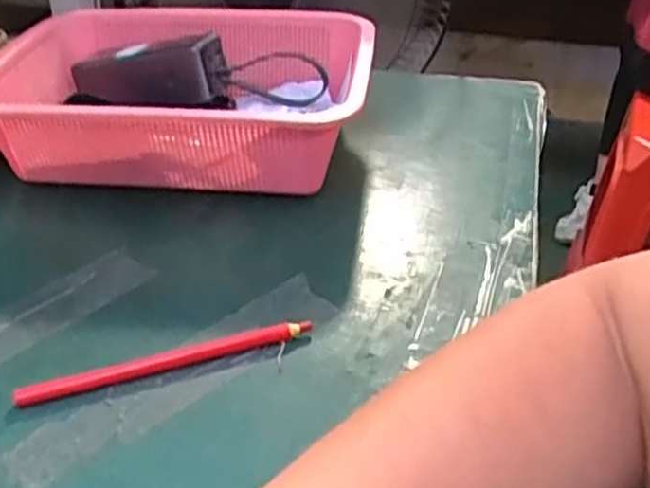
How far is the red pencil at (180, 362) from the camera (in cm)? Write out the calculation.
Edges: (13, 400), (312, 325)
True size parallel to the image plane ≈ 17.2 cm
Size in the image = sqrt((312 - 13)^2 + (400 - 325)^2) = 308 px
Focal length ≈ 750 px
Distance = focal length * true size / size in the image = 750 * 17.2 / 308 = 41.9 cm
